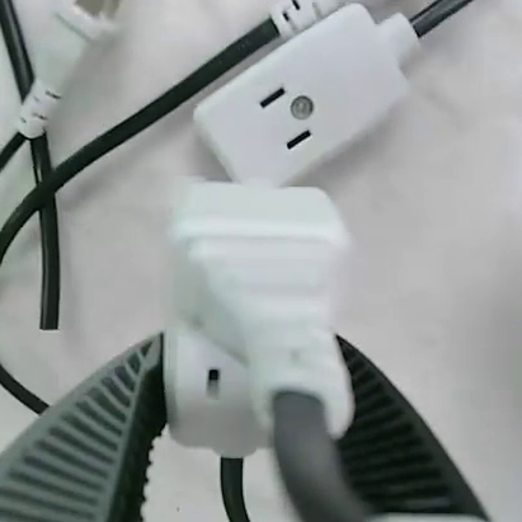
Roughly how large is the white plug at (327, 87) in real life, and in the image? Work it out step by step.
Physical size ≈ 5.6 cm
Edges: (220, 159), (413, 30)
Size in pixels = sqrt((413 - 220)^2 + (159 - 30)^2) = 232 px
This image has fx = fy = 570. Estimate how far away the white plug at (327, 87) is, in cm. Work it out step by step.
Depth = focal length * physical size / size in pixels = 570 * 5.6 / 232 = 13.8 cm
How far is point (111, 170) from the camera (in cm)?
17.1
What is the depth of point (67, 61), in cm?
16.2
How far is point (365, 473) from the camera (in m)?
0.088
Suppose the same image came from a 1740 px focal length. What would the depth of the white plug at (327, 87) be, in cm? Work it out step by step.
Depth = focal length * physical size / size in pixels = 1740 * 5.6 / 232 = 42.0 cm
